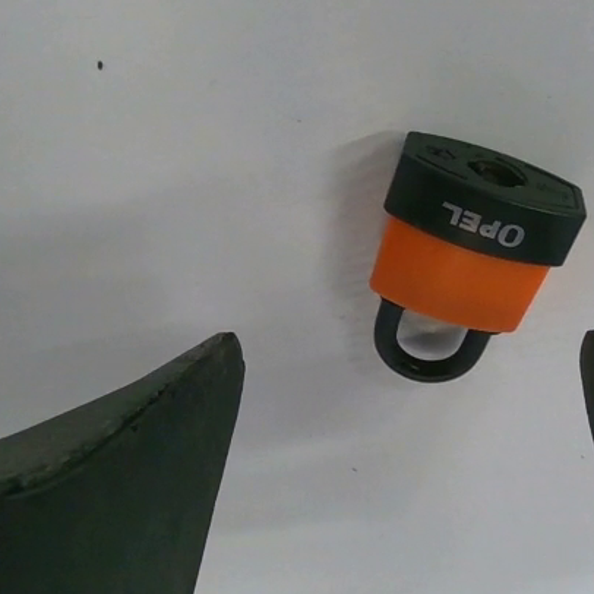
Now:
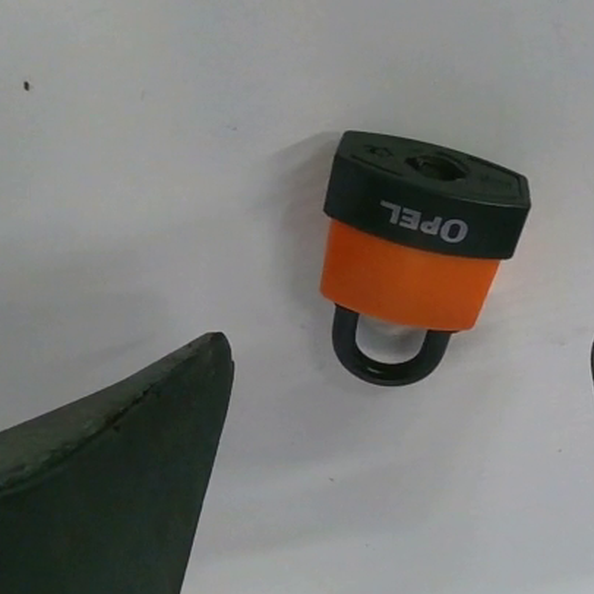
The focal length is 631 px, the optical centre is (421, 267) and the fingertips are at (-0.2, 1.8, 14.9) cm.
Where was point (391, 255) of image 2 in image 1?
[445, 255]
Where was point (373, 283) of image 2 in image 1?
[424, 280]
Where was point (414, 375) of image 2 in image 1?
[450, 373]
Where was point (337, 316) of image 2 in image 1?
[381, 311]
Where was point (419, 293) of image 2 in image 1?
[467, 293]
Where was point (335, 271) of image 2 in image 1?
[387, 266]
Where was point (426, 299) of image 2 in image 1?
[474, 300]
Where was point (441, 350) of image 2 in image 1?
[479, 350]
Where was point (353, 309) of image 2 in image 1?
[399, 304]
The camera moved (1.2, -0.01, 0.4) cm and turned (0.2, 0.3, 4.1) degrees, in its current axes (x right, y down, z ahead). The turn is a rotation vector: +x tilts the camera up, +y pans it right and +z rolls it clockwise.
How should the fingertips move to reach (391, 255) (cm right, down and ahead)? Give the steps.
In image 1: (445, 255)
Lens distortion: small
Corrected for the turn = (445, 255) rotated by (-0.2, -0.3, -4.1) degrees = (441, 256)
Parallax in x = 441 - 391 = 50 px
Pixels from centre = 441 - 421 = 20 px
Depth = (focal length × move right - pixels from centre × move ahead) / parallax = (631 × 1.2 - 20 × 0.4) / 50 = (757.2 - 8) / 50 = 749.2 / 50 = 15.0 cm
Right of the camera = (x - centre x) × depth / focal length = (391 - 421) × 15.0 / 631 = -0.7 cm
Down from the camera = (y - centre y) × depth / focal length = (255 - 267) × 15.0 / 631 = -0.3 cm
Offset = (right, down, depth) - fingertips = (-0.7, -0.3, 15.0) - (-0.2, 1.8, 14.9) = (-0.5, -2.1, 0.1) cm
If I closed now, would that point be between the fingertips? no
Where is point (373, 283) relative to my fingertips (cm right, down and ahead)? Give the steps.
In image 1: (424, 280)
Lens distortion: small
Corrected for the turn = (424, 280) rotated by (-0.2, -0.3, -4.1) degrees = (422, 282)
Parallax in x = 422 - 373 = 49 px
Pixels from centre = 422 - 421 = 1 px
Depth = (focal length × move right - pixels from centre × move ahead) / parallax = (631 × 1.2 - 1 × 0.4) / 49 = (757.2 - 0.4) / 49 = 756.8 / 49 = 15.4 cm
Right of the camera = (x - centre x) × depth / focal length = (373 - 421) × 15.4 / 631 = -1.2 cm
Down from the camera = (y - centre y) × depth / focal length = (283 - 267) × 15.4 / 631 = 0.4 cm
Offset = (right, down, depth) - fingertips = (-1.2, 0.4, 15.4) - (-0.2, 1.8, 14.9) = (-1.0, -1.4, 0.5) cm
If I closed now, would that point be between the fingertips? maybe
